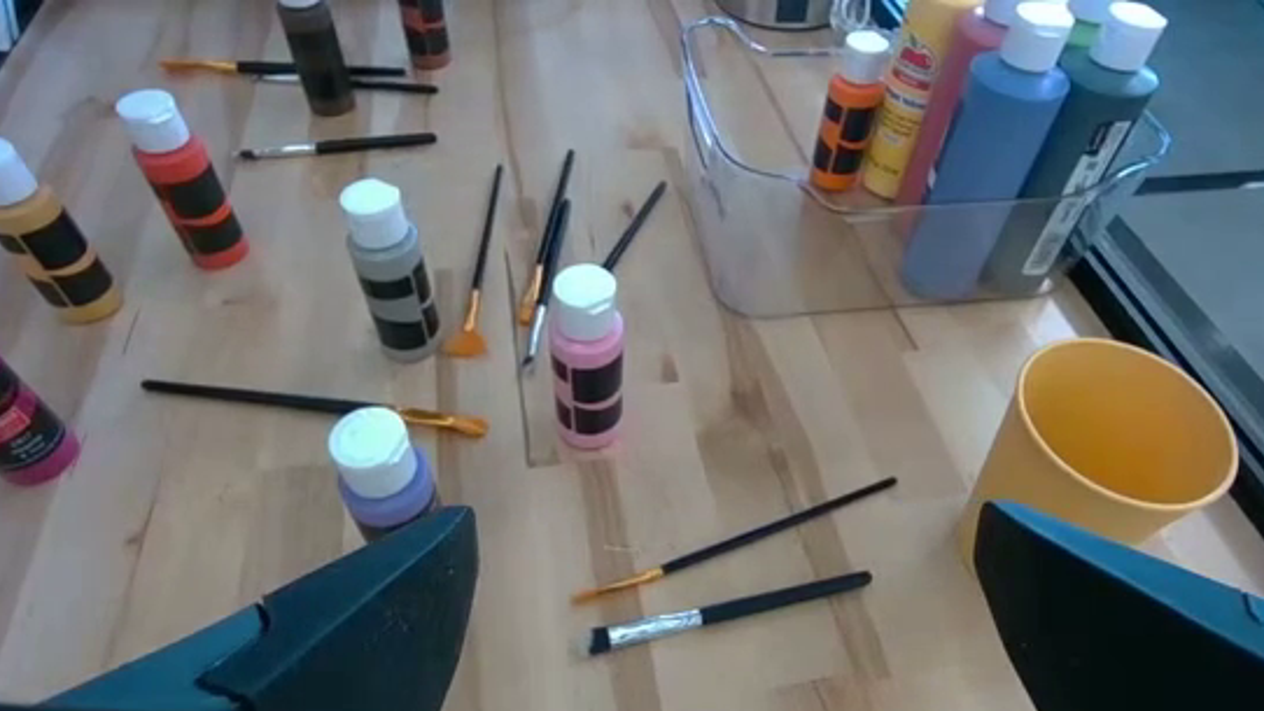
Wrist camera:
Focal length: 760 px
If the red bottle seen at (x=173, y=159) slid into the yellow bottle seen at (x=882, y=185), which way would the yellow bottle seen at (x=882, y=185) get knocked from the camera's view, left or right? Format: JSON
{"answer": "right"}

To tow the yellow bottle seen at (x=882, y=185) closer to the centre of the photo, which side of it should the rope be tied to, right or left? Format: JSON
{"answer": "left"}

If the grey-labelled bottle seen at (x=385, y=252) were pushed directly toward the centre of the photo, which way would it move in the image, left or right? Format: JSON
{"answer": "right"}

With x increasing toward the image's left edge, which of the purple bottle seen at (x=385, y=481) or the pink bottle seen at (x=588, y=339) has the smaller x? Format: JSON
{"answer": "the pink bottle"}

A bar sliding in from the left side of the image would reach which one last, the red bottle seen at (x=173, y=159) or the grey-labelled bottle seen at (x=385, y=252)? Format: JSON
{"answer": "the grey-labelled bottle"}

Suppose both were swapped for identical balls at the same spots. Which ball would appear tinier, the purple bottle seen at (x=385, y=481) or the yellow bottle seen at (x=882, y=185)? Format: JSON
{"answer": "the yellow bottle"}

